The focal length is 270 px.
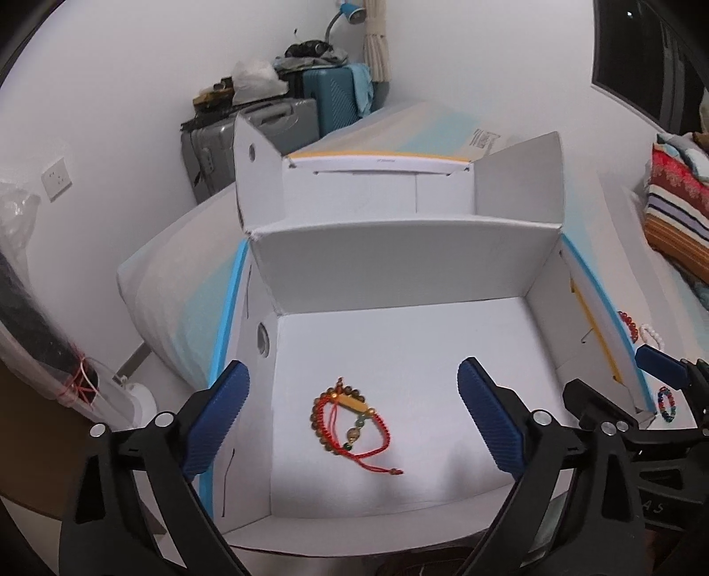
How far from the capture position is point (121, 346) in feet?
2.414

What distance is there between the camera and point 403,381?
260mm

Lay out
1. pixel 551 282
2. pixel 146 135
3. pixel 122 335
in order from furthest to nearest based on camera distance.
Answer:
pixel 122 335 > pixel 146 135 > pixel 551 282

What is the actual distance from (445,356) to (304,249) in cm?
18.3

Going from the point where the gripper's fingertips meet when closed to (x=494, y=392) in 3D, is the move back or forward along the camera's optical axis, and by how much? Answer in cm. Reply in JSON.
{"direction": "back", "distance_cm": 4.9}

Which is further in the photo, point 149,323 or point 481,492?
point 149,323

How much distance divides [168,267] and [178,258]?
0.076 feet

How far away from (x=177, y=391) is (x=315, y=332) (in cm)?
80.1

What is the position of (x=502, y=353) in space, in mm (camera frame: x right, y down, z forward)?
(173, 72, 273)

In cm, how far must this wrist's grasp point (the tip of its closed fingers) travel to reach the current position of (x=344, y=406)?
13.5

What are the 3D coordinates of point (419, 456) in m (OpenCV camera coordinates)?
(0.061, 0.150, 0.210)

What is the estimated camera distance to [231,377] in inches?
3.78

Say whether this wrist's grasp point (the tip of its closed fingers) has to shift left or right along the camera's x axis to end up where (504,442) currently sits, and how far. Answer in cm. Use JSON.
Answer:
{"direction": "right", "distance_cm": 4.9}

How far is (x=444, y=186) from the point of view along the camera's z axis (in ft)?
1.448

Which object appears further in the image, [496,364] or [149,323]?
[149,323]

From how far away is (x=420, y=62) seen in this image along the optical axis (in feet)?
2.989

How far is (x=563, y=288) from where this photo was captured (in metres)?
0.242

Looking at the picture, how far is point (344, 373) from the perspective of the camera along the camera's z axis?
0.267 metres

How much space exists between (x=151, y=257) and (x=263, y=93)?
2.150 feet

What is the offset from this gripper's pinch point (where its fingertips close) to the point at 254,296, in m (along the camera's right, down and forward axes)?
(-0.088, -0.030, 0.102)

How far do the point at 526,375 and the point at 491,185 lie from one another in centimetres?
30.5

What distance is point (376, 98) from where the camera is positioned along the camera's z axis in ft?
3.799

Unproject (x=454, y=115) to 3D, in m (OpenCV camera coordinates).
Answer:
(0.463, -0.799, 0.986)

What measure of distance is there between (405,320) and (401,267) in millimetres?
69

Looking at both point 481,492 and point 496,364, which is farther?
point 496,364

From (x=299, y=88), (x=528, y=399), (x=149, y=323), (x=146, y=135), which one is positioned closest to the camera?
(x=528, y=399)

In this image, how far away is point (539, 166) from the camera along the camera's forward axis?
263 mm
